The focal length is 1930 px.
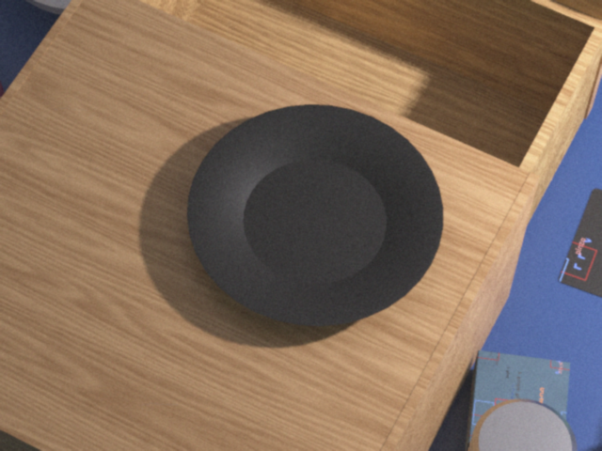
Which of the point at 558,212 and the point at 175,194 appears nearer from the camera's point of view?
the point at 175,194

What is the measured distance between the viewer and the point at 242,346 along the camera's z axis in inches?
46.13

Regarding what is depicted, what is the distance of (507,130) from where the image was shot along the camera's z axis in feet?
4.733

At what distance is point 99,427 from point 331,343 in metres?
0.150

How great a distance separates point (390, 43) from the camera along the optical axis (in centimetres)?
147.9

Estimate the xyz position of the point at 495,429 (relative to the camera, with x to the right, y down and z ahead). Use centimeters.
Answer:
(12.1, 12.7, 119.7)

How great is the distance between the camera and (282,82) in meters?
1.269

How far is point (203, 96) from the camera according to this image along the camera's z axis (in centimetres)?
126.2

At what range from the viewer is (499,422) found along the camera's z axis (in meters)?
1.200

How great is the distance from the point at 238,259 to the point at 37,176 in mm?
145

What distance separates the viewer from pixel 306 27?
1.485 m

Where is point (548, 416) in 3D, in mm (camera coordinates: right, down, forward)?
(155, 120, 1203)

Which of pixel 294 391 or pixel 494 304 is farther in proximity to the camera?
pixel 494 304

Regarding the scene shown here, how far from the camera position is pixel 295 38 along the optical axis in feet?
4.854

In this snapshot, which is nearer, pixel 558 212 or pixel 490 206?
pixel 490 206

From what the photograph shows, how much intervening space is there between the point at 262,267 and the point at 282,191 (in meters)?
0.057

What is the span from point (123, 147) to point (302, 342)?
7.08 inches

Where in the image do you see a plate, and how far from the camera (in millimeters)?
(315, 214), 1215 millimeters
